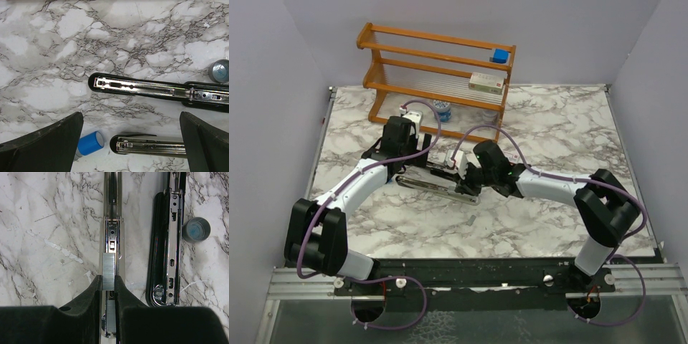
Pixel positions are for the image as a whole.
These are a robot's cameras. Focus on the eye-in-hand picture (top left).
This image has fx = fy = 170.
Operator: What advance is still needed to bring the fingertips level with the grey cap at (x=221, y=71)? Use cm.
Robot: Approximately 8.7 cm.
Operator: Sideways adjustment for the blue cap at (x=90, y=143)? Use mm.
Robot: 64 mm left.
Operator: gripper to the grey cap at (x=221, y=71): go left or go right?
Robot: Right.
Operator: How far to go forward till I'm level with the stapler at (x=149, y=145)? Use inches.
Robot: Approximately 0.5 in.
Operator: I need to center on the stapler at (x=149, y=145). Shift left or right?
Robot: Right.
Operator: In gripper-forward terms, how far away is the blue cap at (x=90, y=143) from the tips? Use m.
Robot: Approximately 0.018 m.
